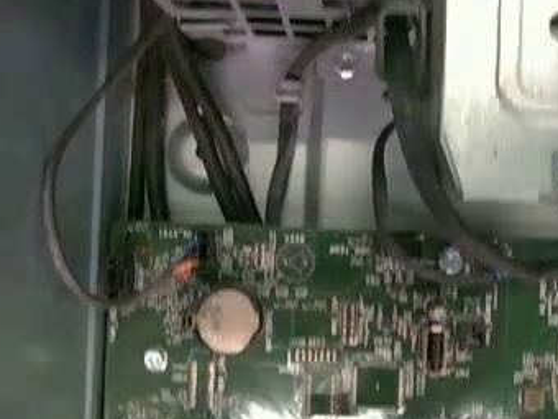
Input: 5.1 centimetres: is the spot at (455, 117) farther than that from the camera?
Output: Yes.
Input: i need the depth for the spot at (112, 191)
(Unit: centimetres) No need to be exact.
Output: The spot at (112, 191) sits about 22 centimetres away.
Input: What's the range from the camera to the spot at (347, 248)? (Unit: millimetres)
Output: Approximately 210 millimetres.
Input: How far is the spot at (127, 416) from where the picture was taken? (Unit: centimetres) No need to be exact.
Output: 22 centimetres, roughly.
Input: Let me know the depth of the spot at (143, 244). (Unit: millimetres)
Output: About 217 millimetres from the camera.
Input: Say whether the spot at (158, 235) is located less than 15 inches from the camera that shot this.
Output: Yes.
